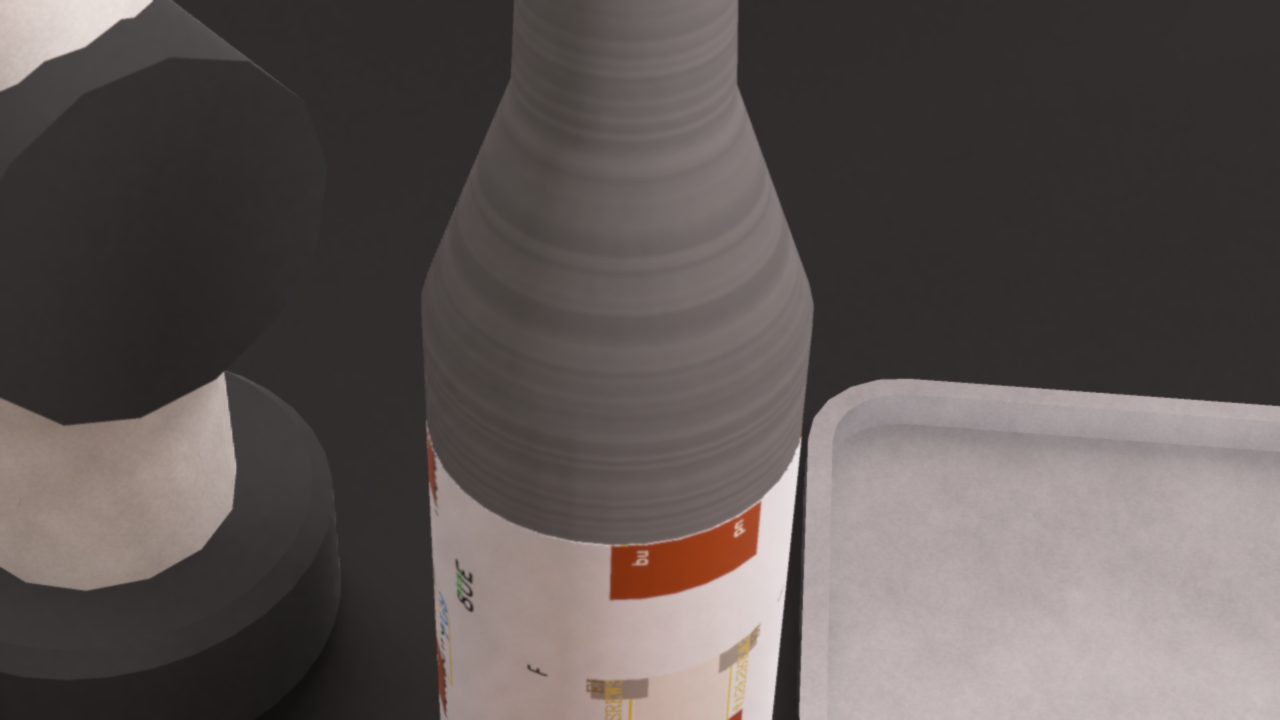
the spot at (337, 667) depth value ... 46.1 cm
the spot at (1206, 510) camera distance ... 49.9 cm
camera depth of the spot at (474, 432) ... 32.7 cm
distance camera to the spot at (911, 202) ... 58.8 cm
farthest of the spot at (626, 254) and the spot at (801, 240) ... the spot at (801, 240)
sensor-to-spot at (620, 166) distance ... 30.0 cm
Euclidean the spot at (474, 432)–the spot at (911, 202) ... 28.3 cm
